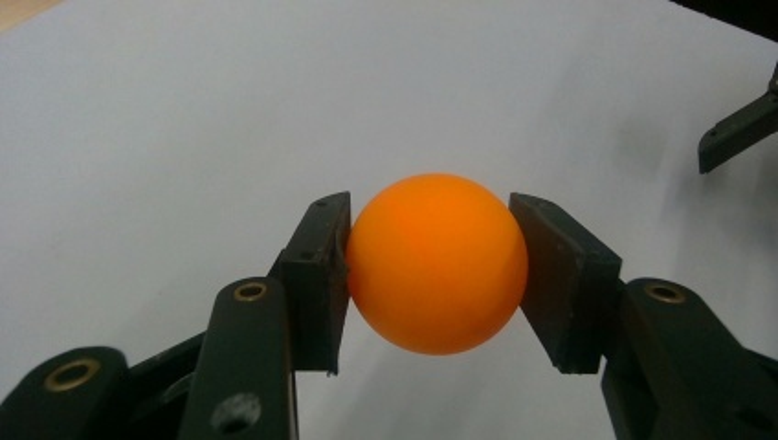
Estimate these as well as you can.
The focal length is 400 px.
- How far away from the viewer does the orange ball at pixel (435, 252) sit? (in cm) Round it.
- About 8 centimeters
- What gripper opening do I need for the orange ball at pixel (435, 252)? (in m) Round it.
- About 0.04 meters
